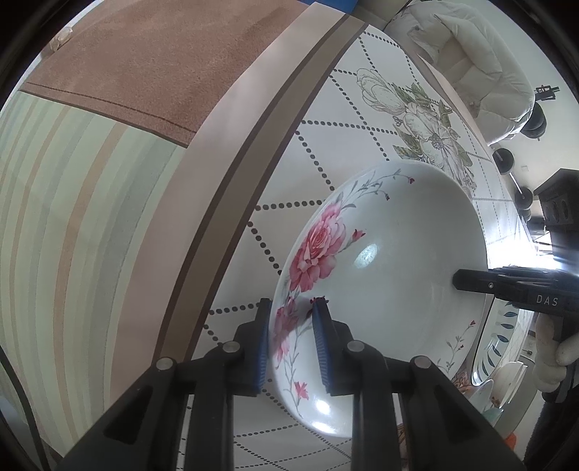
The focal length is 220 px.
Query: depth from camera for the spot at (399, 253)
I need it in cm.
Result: 15.6 cm from the camera.
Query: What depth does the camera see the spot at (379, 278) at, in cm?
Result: About 15.2 cm from the camera.
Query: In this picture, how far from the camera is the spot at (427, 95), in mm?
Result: 177 mm.
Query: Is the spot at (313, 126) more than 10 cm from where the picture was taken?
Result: Yes.
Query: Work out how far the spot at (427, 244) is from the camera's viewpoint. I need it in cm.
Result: 16.2 cm, roughly.
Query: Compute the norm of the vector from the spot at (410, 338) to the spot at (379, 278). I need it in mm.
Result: Estimated: 70 mm.
